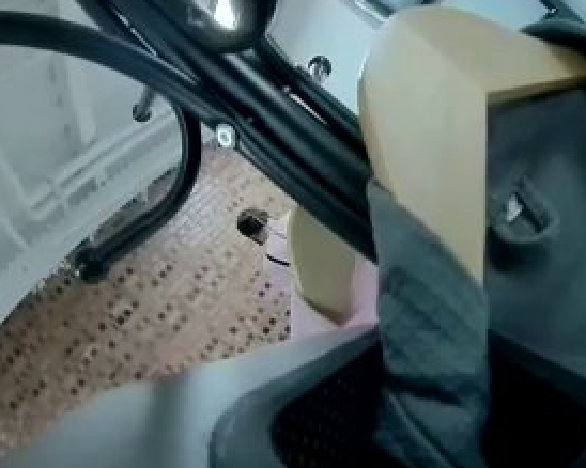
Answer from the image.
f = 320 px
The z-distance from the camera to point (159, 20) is 143 mm.
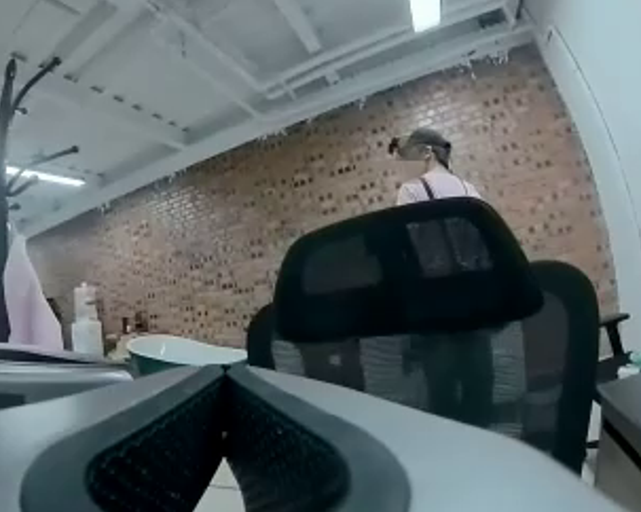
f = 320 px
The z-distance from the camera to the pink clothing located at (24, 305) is 383 mm.
